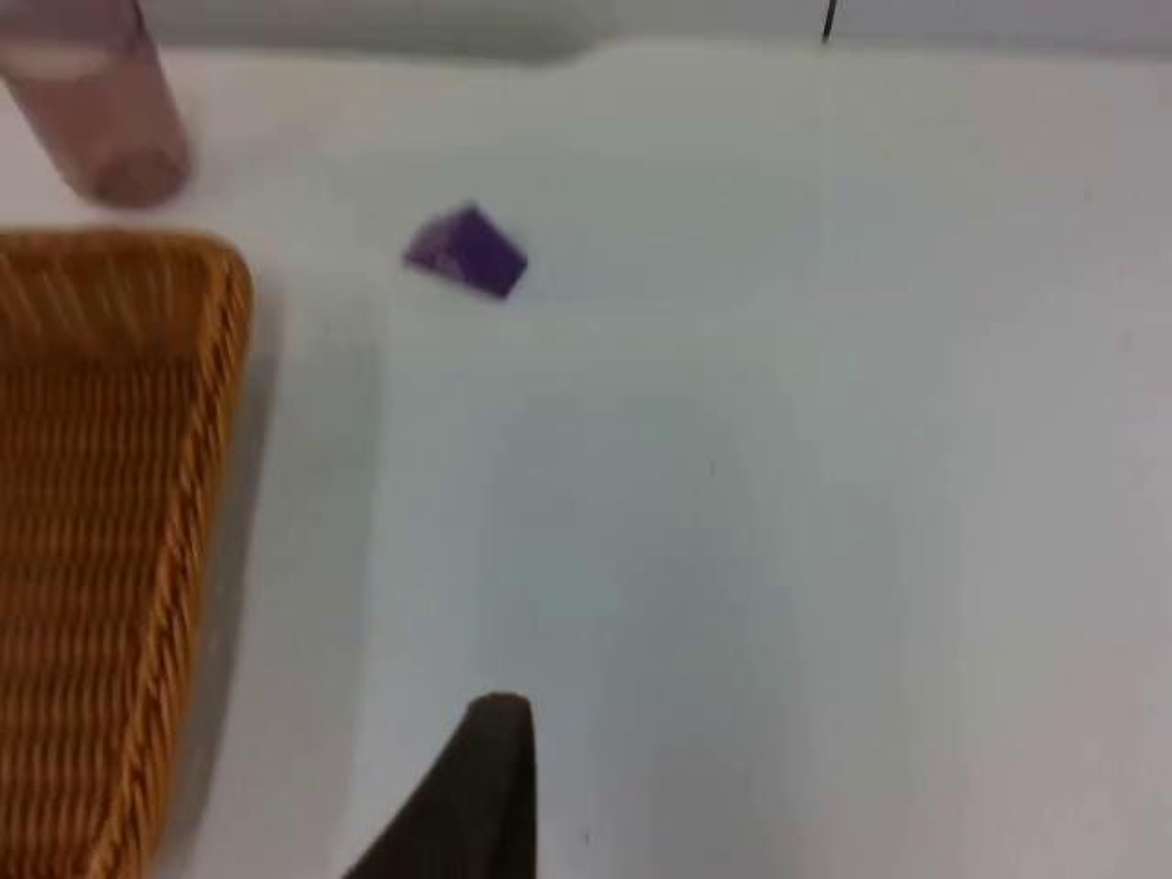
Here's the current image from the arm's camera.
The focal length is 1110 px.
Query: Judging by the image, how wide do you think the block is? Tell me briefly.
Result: I'd put it at 0.04 meters.
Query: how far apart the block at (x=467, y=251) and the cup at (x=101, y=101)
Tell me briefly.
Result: Roughly 0.18 meters in a straight line.
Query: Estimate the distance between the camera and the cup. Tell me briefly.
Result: Its depth is about 0.51 meters.
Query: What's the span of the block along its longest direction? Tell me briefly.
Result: 0.06 meters, roughly.
